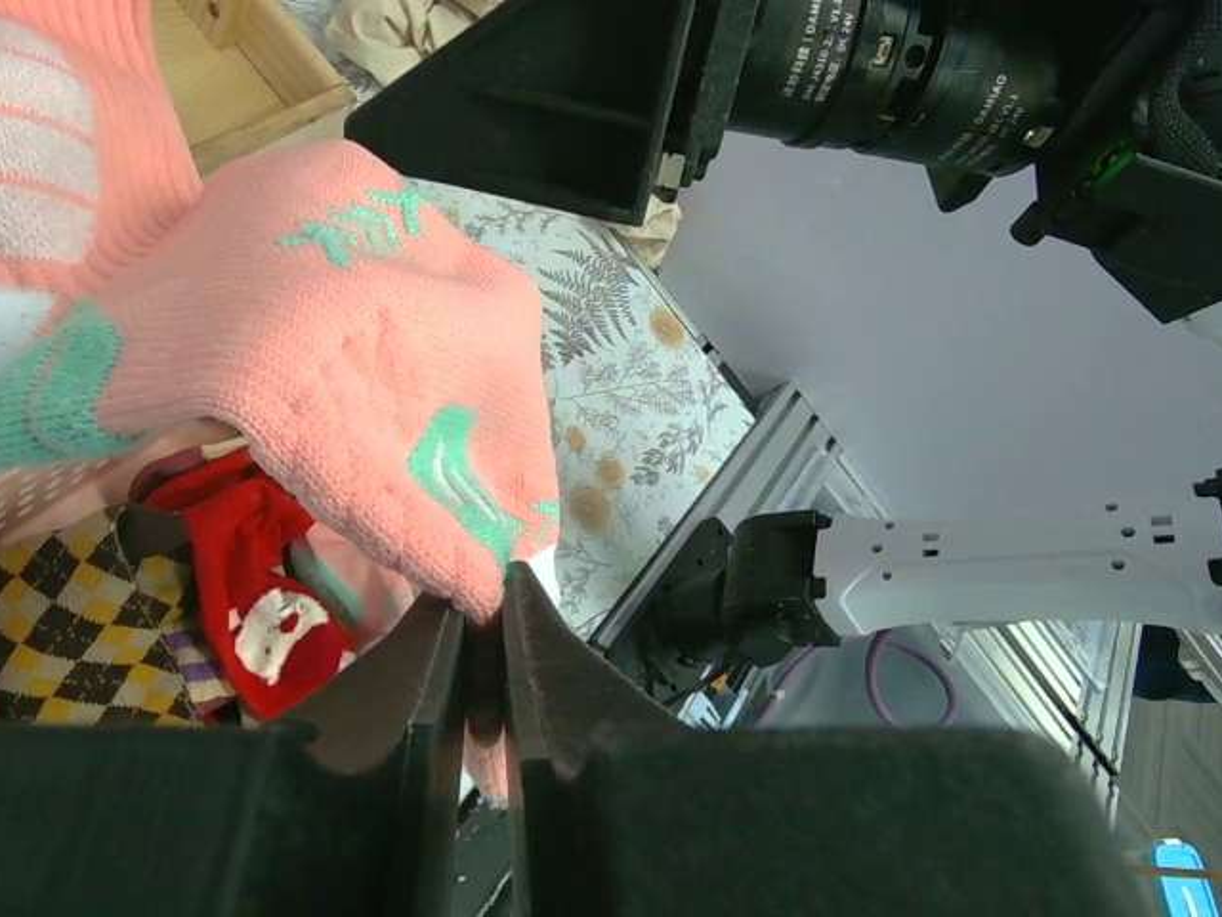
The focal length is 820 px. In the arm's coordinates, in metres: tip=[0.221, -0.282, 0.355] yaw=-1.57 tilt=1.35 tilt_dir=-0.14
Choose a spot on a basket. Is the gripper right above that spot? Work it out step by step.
Basket: pixel (20, 505)
Where the gripper would land: (139, 750)
Offset right in the picture ~ -0.080 m
Offset up in the picture ~ 0.104 m
Picture right, in the arm's axes = (cos(yaw), sin(yaw)) = (cos(-1.57), sin(-1.57)) = (0.001, -1.000)
Picture up, in the arm's axes = (-sin(yaw), cos(yaw)) = (1.000, 0.001)
Move = offset right * picture right + offset up * picture up = -0.080 * (0.001, -1.000) + 0.104 * (1.000, 0.001) = (0.104, 0.080) m
New position = tip + move = (0.221, -0.282) + (0.104, 0.080) = (0.325, -0.202) m
Length of the move = sqrt(0.104**2 + 0.080**2) = 0.131 m
Lined up (within 0.02 m)? 0.131 >= 0.02, so no
